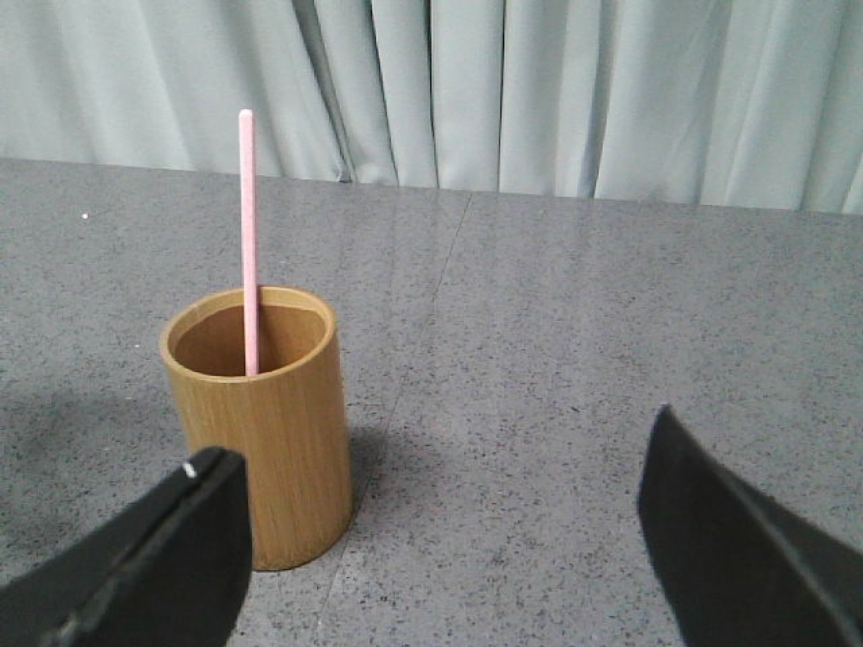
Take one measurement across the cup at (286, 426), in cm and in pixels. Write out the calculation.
Physical size ≈ 7.6 cm
Endpoints: (186, 437), (344, 420)
Size in the image = √((344 − 186)² + (437 − 420)²) = 159 px
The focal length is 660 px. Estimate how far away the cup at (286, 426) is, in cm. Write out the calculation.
Depth = focal length × physical size / size in the image = 660 × 7.6 / 159 = 31.5 cm
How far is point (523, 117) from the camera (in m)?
0.717
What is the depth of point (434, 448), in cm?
43.1
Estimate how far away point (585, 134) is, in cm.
72.2
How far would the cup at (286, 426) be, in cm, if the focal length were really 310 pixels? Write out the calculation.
Depth = focal length × physical size / size in the image = 310 × 7.6 / 159 = 14.8 cm
